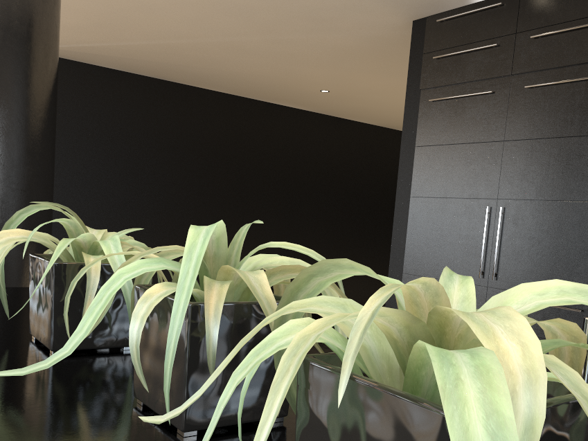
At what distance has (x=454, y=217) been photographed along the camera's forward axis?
12.8 feet

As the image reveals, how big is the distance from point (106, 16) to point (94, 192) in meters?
2.24

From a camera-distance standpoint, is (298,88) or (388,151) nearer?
(298,88)

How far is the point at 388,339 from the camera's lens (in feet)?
1.37

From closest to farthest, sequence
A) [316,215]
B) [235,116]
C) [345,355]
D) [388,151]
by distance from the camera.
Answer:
[345,355], [235,116], [316,215], [388,151]

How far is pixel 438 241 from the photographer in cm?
401

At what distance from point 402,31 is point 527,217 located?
1851 mm

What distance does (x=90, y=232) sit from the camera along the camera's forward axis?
107 cm

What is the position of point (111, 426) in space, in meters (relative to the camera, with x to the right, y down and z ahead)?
(-0.20, 0.23, 0.65)

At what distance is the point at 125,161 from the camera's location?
676 cm

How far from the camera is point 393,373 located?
425mm

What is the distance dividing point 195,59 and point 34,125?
347 centimetres

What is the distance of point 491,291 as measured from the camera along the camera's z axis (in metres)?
3.64

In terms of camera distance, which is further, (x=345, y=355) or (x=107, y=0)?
(x=107, y=0)

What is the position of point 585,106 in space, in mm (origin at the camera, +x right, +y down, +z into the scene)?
(1530, -594, 3283)

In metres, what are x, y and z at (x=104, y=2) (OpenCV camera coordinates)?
(-1.35, -1.54, 4.54)

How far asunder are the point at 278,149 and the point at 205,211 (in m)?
1.31

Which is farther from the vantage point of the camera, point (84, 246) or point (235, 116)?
point (235, 116)

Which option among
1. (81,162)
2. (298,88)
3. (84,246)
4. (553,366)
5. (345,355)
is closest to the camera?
(345,355)

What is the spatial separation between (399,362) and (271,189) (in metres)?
7.50

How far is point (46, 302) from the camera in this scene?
96 centimetres

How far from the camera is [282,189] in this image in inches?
315

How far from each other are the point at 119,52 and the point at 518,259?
4208 mm
